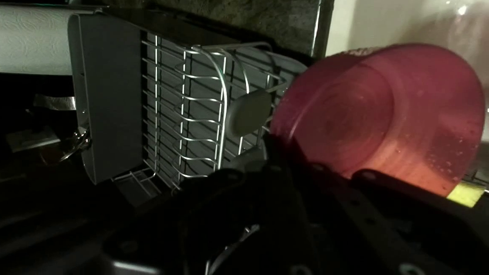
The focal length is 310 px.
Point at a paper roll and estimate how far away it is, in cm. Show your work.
Location: (19, 40)
Edge pixels: (22, 73), (25, 6)
Size in pixels = √((25 − 22)² + (73 − 6)²) = 67 px
Actual size ≈ 13.2 cm
Distance = focal length × actual size / size in pixels = 310 × 13.2 / 67 = 61.1 cm
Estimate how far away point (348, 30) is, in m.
0.348
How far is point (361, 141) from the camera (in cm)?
20.0
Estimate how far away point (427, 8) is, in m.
0.296
